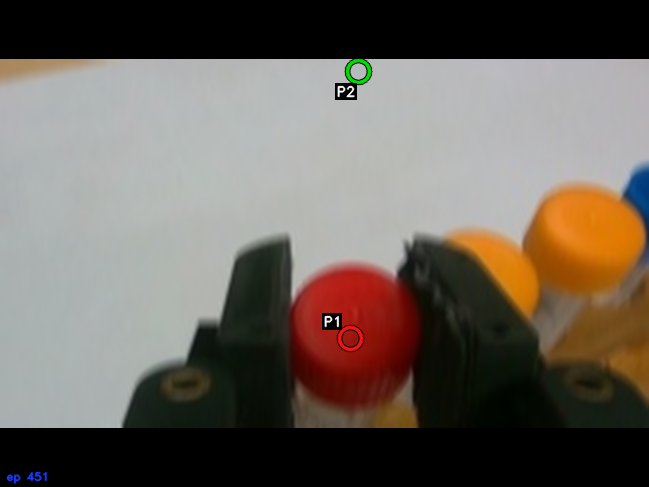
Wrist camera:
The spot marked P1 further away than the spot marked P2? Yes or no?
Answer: No
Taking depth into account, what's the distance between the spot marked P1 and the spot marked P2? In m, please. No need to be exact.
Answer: I'd say 0.33 m.
